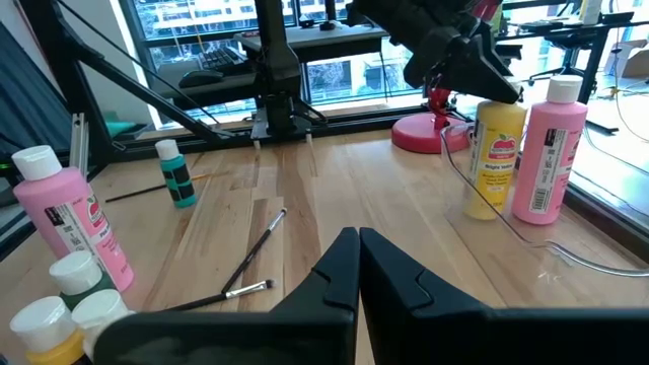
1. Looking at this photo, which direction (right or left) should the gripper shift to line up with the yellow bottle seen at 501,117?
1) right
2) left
1) right
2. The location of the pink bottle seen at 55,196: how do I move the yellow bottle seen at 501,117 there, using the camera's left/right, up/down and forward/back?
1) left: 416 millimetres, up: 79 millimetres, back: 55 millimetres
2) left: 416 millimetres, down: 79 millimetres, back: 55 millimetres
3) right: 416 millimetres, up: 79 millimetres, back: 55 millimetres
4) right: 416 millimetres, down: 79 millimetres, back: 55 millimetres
2) left: 416 millimetres, down: 79 millimetres, back: 55 millimetres
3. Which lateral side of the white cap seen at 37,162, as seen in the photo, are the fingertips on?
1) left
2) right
2) right
